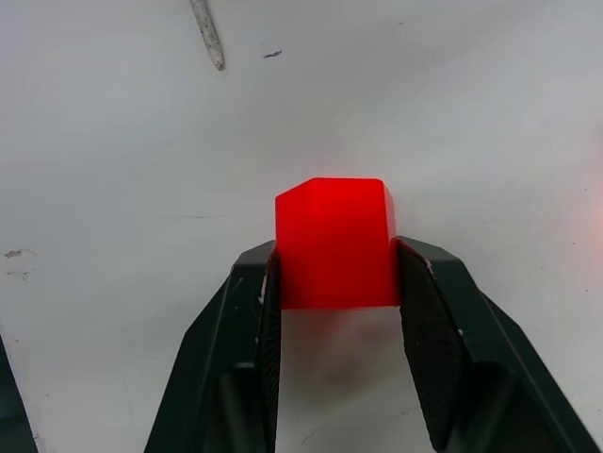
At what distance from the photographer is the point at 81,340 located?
3.82 inches

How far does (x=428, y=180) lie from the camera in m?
0.115

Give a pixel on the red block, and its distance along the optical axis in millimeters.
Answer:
(334, 243), 85 millimeters

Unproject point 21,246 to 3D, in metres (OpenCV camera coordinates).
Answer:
(-0.079, 0.007, 0.102)

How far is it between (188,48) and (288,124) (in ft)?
0.137

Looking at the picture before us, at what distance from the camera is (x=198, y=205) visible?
0.354ft

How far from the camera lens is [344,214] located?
8.7 cm

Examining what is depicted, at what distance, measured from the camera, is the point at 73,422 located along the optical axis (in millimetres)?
92

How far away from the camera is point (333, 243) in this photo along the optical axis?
0.279 feet

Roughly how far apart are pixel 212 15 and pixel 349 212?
8.7 centimetres

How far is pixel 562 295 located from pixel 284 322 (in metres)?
0.085

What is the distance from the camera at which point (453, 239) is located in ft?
0.364

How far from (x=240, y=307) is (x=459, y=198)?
80 mm

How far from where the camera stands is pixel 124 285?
0.101 metres

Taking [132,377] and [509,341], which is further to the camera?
[132,377]

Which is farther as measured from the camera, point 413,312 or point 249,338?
point 413,312

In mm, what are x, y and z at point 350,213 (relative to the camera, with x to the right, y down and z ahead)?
(11, -2, 87)

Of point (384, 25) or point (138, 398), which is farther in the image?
point (384, 25)
